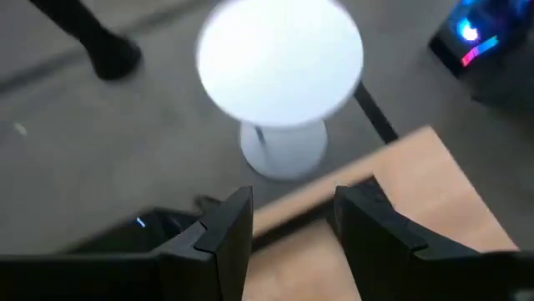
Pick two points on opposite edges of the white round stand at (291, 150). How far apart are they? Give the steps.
Actual size ≈ 35.8 cm
Edge pixels: (243, 152), (325, 150)
Apparent size = √((325 − 243)² + (152 − 150)²) = 82 px
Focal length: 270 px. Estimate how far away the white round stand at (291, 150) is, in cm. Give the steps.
Distance from the camera = focal length × actual size ÷ apparent size = 270 × 35.8 ÷ 82 = 117.9 cm
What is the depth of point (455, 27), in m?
1.226
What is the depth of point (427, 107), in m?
1.276
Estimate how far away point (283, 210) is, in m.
0.365
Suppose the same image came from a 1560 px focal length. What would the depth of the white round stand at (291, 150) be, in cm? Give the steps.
Distance from the camera = focal length × actual size ÷ apparent size = 1560 × 35.8 ÷ 82 = 681.1 cm
